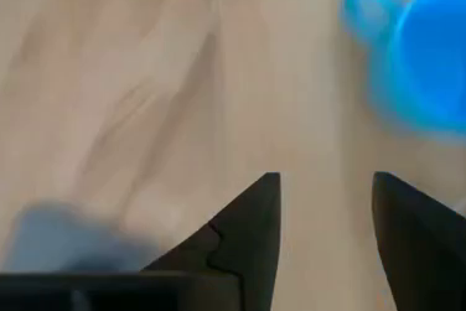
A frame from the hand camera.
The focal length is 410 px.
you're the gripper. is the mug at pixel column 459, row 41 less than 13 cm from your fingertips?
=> No.
